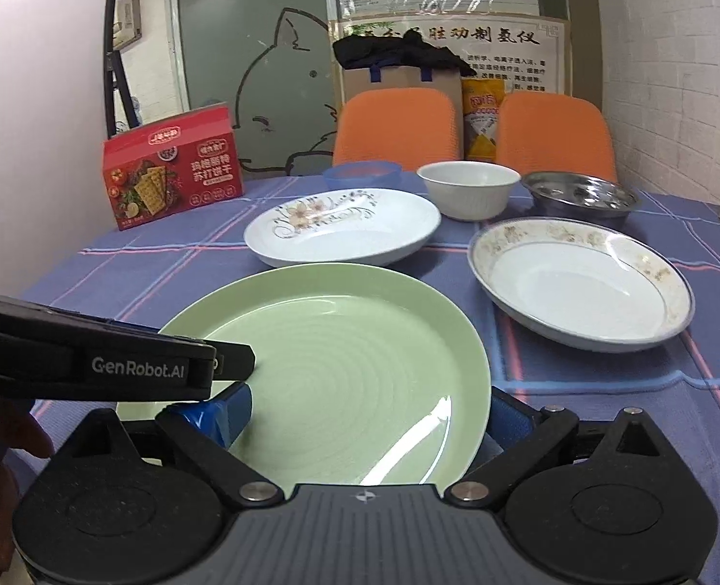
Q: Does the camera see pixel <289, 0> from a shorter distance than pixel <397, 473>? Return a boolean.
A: False
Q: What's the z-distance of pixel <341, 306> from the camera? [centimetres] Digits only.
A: 18.9
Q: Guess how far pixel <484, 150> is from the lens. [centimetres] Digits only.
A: 119.9
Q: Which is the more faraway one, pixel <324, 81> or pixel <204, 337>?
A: pixel <324, 81>
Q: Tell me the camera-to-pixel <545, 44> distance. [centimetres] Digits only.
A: 101.8
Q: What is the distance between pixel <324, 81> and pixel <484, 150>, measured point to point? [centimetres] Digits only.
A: 75.1
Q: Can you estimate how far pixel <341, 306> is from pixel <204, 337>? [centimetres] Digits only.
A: 7.7
